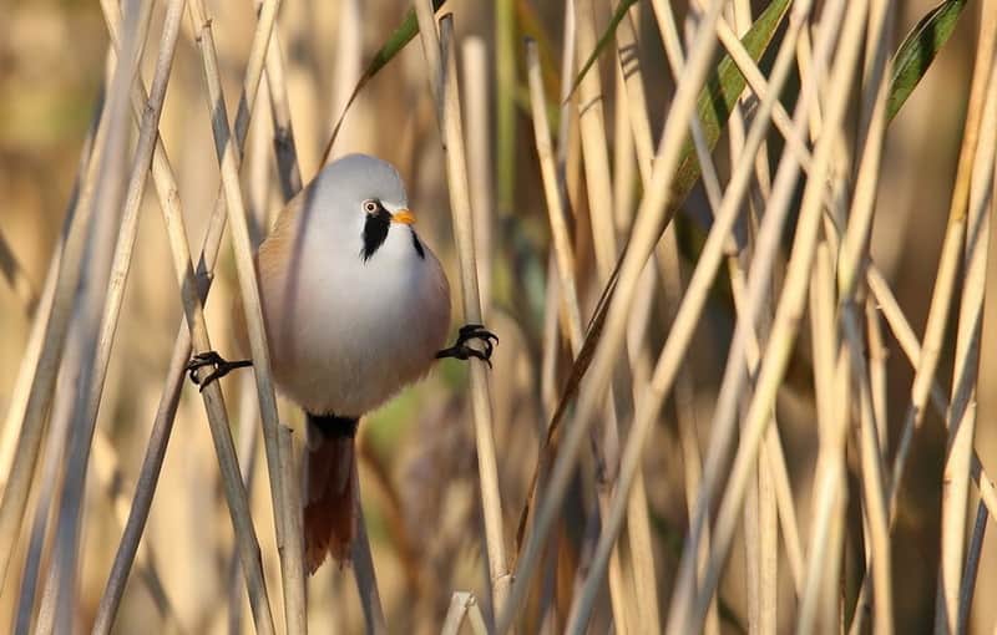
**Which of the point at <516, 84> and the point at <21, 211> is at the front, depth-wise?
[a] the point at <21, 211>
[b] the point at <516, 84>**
b

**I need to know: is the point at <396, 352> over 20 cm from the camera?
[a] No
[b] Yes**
b

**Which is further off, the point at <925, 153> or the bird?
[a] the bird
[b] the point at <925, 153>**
b

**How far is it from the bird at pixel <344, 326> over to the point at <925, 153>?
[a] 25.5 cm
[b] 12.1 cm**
a

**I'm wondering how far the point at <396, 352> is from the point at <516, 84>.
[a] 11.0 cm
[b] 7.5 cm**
a

